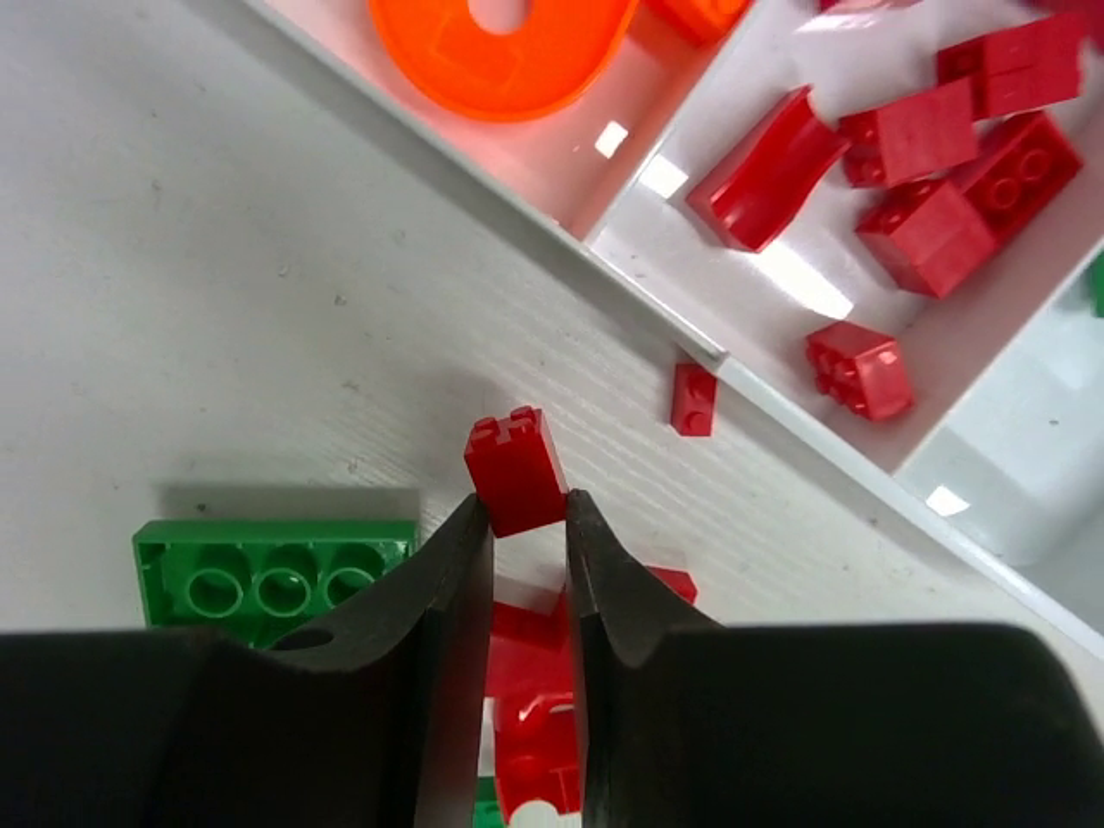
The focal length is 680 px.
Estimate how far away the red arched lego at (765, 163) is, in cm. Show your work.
True size ~ 1.7 cm
Endpoints: (742, 140), (802, 200)
Size in the image = sqrt((802 - 742)**2 + (200 - 140)**2) = 85 px
Distance from the camera = focal length * true size / size in the image = 680 * 1.7 / 85 = 13.6 cm
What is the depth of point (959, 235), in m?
0.143
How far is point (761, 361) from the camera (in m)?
0.163
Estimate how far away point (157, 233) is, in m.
0.145
